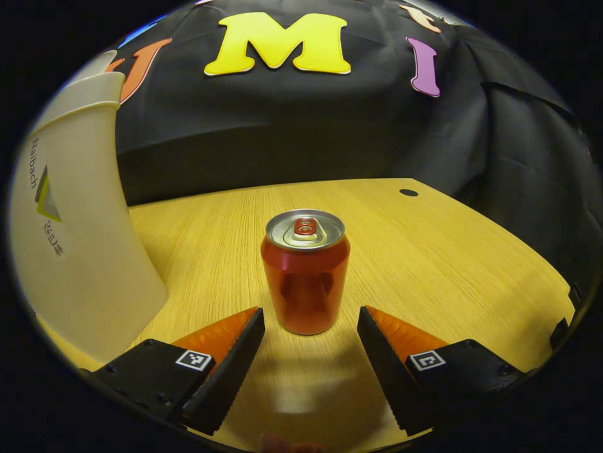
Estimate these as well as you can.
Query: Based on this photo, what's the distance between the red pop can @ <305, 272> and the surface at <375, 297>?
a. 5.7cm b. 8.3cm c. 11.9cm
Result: c
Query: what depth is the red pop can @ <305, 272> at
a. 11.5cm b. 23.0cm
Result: a
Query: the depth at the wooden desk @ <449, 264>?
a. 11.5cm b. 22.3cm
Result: b
